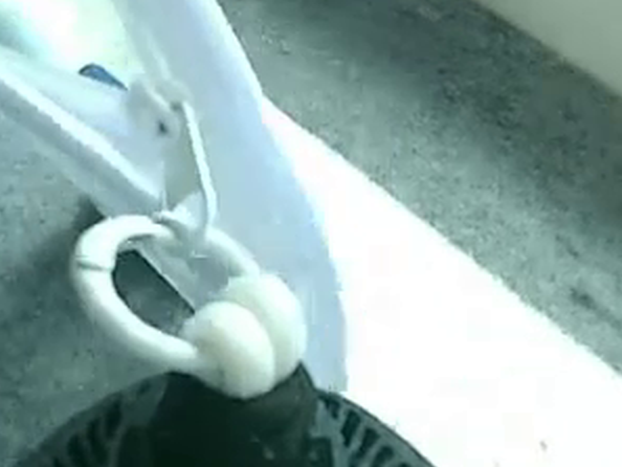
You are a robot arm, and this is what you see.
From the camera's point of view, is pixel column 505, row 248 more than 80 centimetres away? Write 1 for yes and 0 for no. 0
